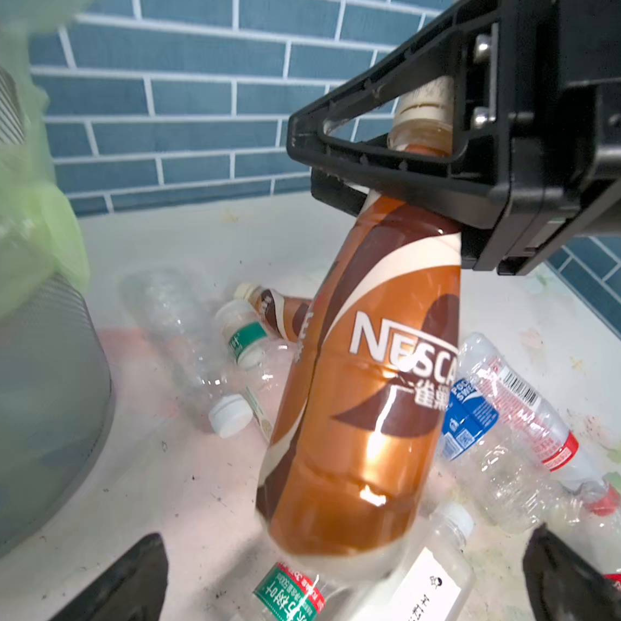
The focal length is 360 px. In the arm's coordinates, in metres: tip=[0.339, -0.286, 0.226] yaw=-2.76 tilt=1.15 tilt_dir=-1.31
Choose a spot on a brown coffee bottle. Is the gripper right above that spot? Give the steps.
Brown coffee bottle: at (372, 402)
Spot straight below the gripper: (266, 606)
Error right in the image ≈ 0.007 m
Error up in the image ≈ 0.034 m
Image right, in the arm's axes = (cos(yaw), sin(yaw)) = (cos(-2.76), sin(-2.76)) = (-0.928, -0.372)
Image up, in the arm's axes = (-sin(yaw), cos(yaw)) = (0.372, -0.928)
Move = error right × image right + error up × image up = 0.007 × (-0.928, -0.372) + 0.034 × (0.372, -0.928) = (0.006, -0.034) m
Goal = tip + move = (0.339, -0.286) + (0.006, -0.034) = (0.345, -0.320) m
Distance to move = √(0.006² + (-0.034)²) = 0.035 m
Lined up (within 0.02 m)? 0.035 ≥ 0.02, so no
